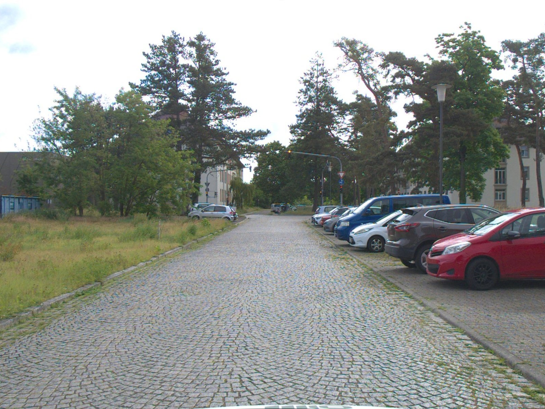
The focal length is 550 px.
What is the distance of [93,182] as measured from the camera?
4051cm

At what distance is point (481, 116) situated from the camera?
182 feet

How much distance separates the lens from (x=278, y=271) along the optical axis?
13.0m

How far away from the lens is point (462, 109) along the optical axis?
55076 mm

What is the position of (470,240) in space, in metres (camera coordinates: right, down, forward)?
(3.80, 0.65, 10.51)

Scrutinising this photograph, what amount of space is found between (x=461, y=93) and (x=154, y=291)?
161 feet

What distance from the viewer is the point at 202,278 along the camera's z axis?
11777 millimetres

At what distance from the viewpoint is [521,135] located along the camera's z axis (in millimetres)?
75525

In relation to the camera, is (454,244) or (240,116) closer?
(454,244)

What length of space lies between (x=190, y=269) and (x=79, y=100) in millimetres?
33816

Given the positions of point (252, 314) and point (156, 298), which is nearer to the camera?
point (252, 314)

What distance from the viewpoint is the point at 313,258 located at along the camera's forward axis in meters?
16.6

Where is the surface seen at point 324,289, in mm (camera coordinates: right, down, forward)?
(988, 1517, 10358)

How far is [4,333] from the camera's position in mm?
7209

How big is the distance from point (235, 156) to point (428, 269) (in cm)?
5354

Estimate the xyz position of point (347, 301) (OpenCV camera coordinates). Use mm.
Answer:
(1220, 1493, 8891)

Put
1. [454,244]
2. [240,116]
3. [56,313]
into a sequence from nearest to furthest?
[56,313]
[454,244]
[240,116]

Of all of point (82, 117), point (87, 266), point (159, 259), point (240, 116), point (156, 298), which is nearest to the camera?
point (156, 298)

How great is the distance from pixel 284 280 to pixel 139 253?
6.66 m

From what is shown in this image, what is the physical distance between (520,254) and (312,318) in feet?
16.4

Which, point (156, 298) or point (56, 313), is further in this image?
point (156, 298)

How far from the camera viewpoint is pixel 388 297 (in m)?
9.83

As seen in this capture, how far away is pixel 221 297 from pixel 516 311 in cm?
469
